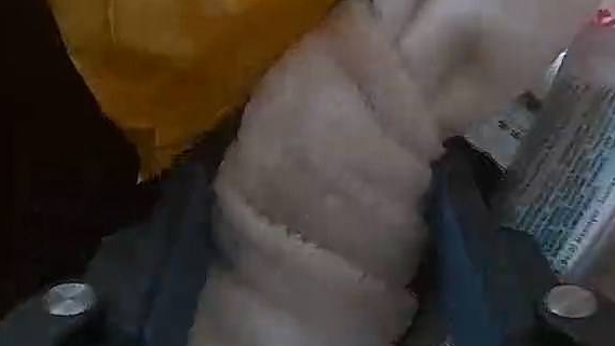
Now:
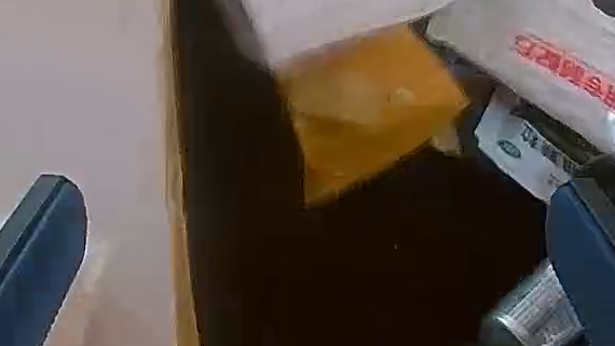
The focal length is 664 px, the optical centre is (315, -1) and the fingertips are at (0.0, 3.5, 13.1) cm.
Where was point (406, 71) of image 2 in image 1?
out of view
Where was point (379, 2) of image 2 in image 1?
out of view
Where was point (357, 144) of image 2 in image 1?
[175, 86]
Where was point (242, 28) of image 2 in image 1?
out of view
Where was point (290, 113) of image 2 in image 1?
[64, 42]
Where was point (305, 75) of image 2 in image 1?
out of view
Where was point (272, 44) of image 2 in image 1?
out of view
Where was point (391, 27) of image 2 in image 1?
out of view
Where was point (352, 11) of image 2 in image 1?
out of view
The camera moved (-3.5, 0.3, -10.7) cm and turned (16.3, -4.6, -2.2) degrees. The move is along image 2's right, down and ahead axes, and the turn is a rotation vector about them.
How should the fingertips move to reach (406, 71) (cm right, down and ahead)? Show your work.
Match in image 1: out of view, so can't triangulate
Depth ≈ 22.6 cm
Right of the camera = (x − centre x) × depth / focal length = (406 − 315) × 22.6 / 664 = 3.1 cm
Down from the camera = (y − centre y) × depth / focal length = (71 − (-1)) × 22.6 / 664 = 2.5 cm
From the fingertips = (right, down, depth) − fingertips = (3.1, 2.5, 22.6) − (0.0, 3.5, 13.1) = (3.1, -1.0, 9.5) cm
Between the fingers? no
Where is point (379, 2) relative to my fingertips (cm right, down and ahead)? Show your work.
Match in image 1: out of view, so can't triangulate
Depth ≈ 23.2 cm
Right of the camera = (x − centre x) × depth / focal length = (379 − 315) × 23.2 / 664 = 2.2 cm
Down from the camera = (y − centre y) × depth / focal length = (2 − (-1)) × 23.2 / 664 = 0.1 cm
From the fingertips = (right, down, depth) − fingertips = (2.2, 0.1, 23.2) − (0.0, 3.5, 13.1) = (2.2, -3.4, 10.1) cm
Between the fingers? no
